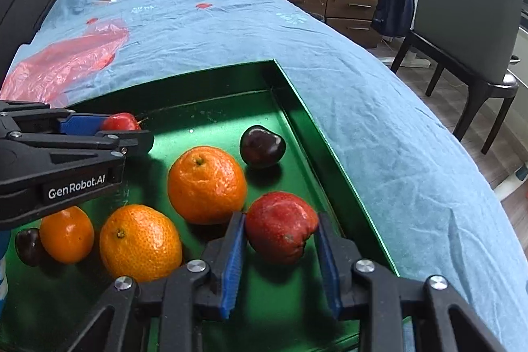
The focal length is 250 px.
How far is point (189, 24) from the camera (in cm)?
38.8
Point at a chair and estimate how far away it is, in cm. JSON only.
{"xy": [469, 16], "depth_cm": 51.2}
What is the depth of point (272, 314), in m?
0.107
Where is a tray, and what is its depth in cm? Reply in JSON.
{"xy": [319, 142], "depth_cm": 15.3}
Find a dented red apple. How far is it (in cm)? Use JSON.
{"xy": [281, 231], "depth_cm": 10.0}
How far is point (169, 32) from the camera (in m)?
0.356
